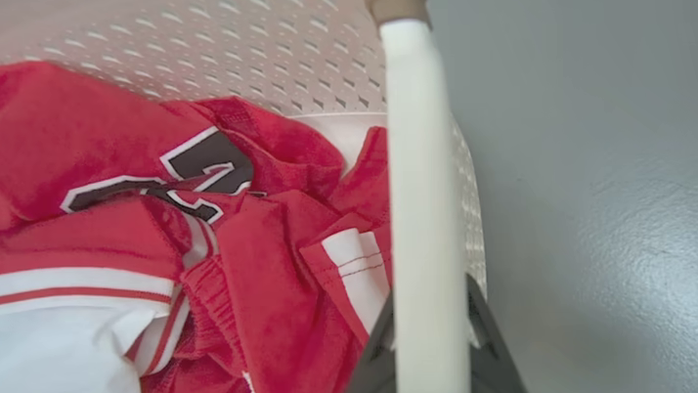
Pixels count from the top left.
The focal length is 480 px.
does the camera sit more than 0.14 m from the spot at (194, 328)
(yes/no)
Yes.
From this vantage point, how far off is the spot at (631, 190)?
About 19.6 cm.
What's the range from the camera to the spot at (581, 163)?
About 20.7 cm.
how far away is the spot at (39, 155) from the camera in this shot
About 20.9 cm.
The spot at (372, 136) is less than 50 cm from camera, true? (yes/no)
Yes.
